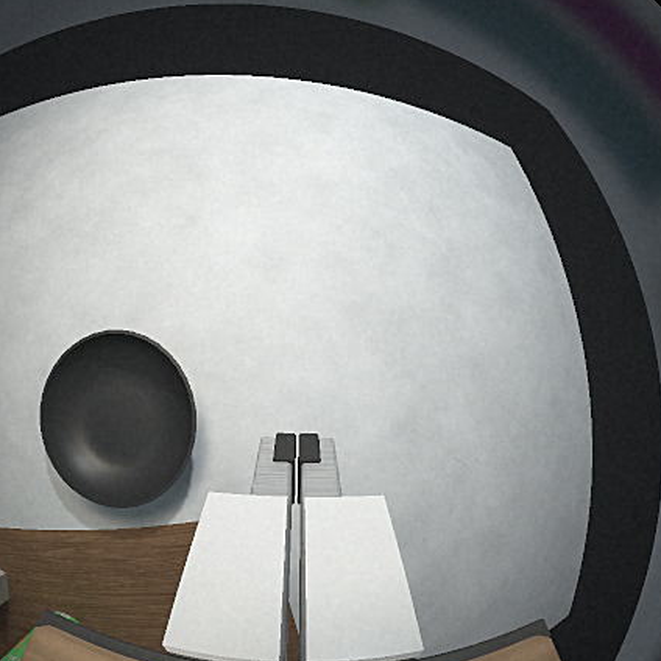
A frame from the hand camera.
How far is the bowl at (117, 418) from me, looking through this camera?
Answer:
Looks like 20.4 centimeters.
Which is the more distant of pixel (537, 231) and pixel (161, 543)?
Answer:
Looks like pixel (537, 231).
depth of pixel (487, 460)
Answer:
It's 29.1 centimeters away.
Can you tell how far pixel (438, 318) is from the camera?
Answer:
Its depth is about 32.0 centimeters.
Which is at a greater distance from the camera, pixel (159, 507) or pixel (490, 466)?
Answer:
Pixel (490, 466) is further away.
What distance is pixel (357, 388) from the camera at?
Answer:
That's 27.3 centimeters.
